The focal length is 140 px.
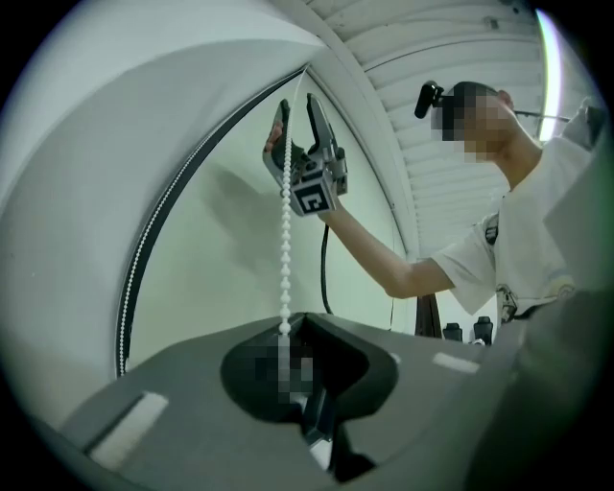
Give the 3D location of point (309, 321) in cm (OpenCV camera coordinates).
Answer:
(0.2, 5.4, 9.3)

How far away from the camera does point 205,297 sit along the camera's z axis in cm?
19.4

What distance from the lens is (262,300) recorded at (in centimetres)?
26.8

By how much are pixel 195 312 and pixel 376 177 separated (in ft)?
4.888

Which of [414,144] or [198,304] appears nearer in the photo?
[198,304]

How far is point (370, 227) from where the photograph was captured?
2.719 feet

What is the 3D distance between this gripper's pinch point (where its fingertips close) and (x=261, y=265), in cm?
19.3

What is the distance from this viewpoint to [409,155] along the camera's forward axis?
1.156m

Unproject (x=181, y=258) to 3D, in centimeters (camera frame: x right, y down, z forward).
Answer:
(-18.4, 2.1, 17.6)

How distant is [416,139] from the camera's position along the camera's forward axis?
982 mm

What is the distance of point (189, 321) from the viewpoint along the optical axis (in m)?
0.168

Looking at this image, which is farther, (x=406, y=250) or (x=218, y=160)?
(x=406, y=250)

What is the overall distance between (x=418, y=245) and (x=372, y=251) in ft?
10.648

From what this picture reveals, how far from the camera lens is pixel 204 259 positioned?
0.202 meters

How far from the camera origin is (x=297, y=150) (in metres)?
0.235

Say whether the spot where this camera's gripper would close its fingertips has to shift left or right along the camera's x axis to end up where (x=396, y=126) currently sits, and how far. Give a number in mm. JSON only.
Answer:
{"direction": "right", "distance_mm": 789}

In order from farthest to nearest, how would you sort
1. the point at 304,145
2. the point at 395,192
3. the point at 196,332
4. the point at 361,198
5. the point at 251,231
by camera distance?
the point at 395,192 > the point at 361,198 > the point at 304,145 > the point at 251,231 > the point at 196,332

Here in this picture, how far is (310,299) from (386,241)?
40.78 inches

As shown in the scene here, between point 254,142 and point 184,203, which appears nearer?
point 184,203

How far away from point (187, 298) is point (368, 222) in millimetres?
874

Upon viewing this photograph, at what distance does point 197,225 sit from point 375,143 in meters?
1.263

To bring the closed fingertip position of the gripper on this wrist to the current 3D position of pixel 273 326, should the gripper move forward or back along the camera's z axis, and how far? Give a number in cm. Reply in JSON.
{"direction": "back", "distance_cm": 3.3}

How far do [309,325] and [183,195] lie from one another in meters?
0.253

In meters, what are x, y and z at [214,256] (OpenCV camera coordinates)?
(-0.150, 0.020, 0.213)

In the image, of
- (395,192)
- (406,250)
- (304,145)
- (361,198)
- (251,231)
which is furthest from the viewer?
(406,250)

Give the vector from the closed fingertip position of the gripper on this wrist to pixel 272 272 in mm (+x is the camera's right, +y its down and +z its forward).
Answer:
(-77, 6, 184)

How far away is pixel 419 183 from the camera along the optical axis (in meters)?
1.410
